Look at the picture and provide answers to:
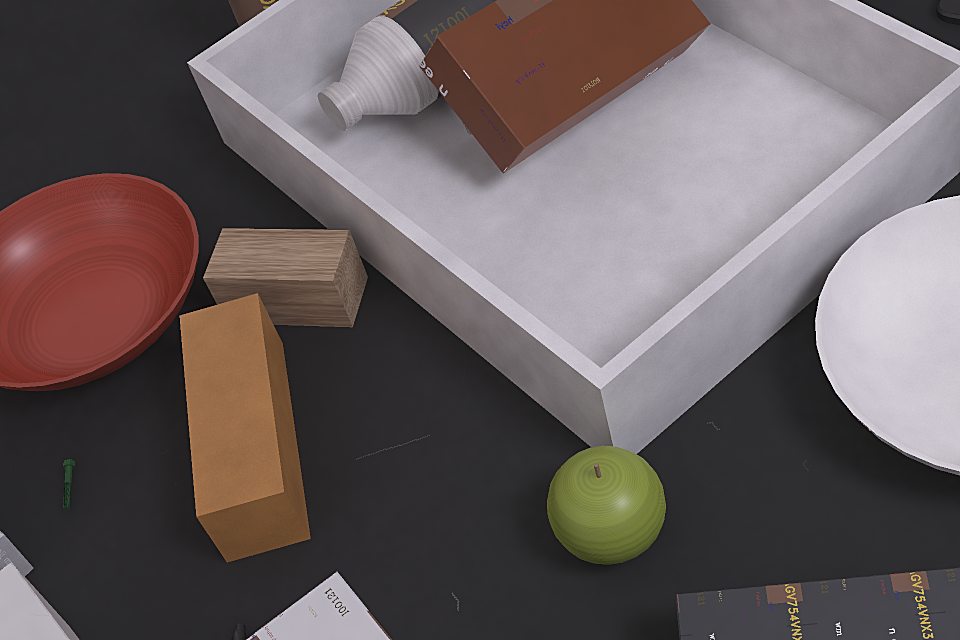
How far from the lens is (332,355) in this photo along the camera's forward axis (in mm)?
880

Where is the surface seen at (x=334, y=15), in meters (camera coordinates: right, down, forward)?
(-0.101, -0.212, 1.012)

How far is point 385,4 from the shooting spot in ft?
3.404

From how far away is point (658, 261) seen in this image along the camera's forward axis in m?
0.871

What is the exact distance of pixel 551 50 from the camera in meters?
0.898

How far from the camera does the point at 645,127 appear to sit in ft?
3.096

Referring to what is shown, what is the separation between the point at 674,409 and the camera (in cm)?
79.5

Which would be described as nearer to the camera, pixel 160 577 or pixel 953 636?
pixel 953 636

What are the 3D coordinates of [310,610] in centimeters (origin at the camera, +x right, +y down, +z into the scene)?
(-6.9, 11.8, 59.4)

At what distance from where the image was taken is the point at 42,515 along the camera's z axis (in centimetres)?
84.7

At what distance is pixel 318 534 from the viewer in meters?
0.802

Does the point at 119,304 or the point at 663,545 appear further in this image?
the point at 119,304

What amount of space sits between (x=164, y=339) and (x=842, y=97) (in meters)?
0.455

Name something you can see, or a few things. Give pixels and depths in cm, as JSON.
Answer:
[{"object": "bottle", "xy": [393, 61], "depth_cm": 94.5}, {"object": "bowl", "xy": [90, 277], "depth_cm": 95.7}]

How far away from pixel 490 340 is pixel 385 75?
222 millimetres

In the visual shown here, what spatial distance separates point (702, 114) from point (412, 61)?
7.52 inches

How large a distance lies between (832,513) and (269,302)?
0.356 meters

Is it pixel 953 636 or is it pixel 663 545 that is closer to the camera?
pixel 953 636
